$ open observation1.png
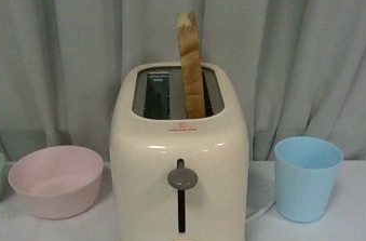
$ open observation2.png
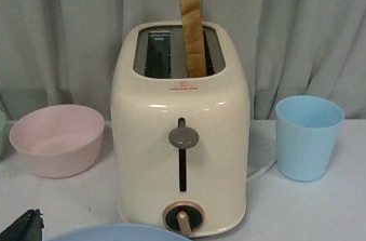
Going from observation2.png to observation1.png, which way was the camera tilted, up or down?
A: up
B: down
A
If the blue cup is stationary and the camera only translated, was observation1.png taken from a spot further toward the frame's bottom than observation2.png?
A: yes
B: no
B
